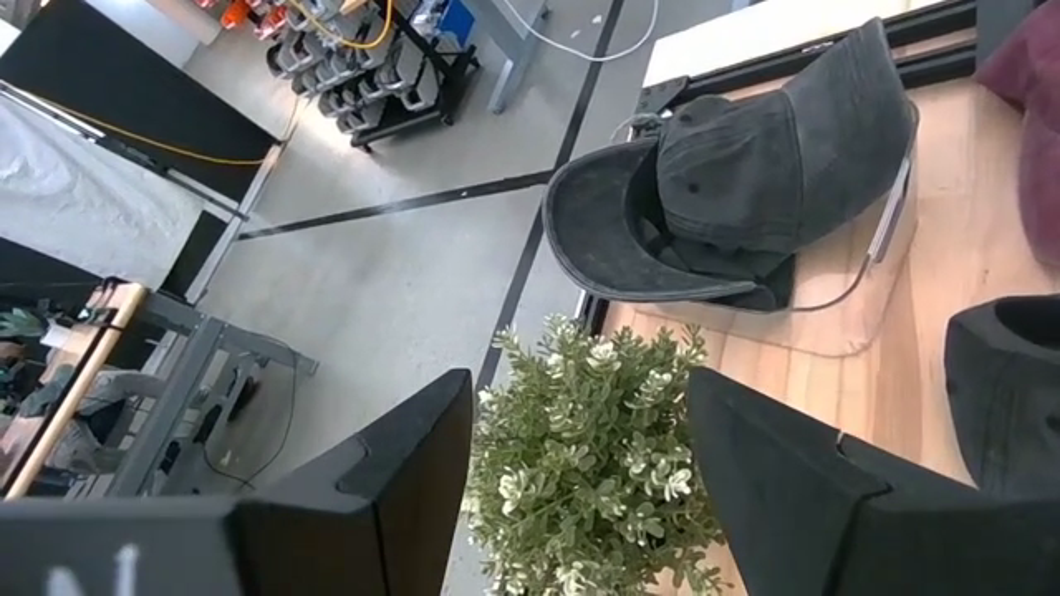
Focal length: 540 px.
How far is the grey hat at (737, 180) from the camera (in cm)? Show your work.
True span ≈ 19.2 cm
Endpoints: (700, 98), (789, 295)
Span in the image = √((789 − 700)² + (295 − 98)²) = 216 px
Distance from the camera = focal length × true span ÷ span in the image = 540 × 19.2 ÷ 216 = 48.0 cm
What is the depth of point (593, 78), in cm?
242.1
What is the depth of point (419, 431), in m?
0.08
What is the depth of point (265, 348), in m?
2.51
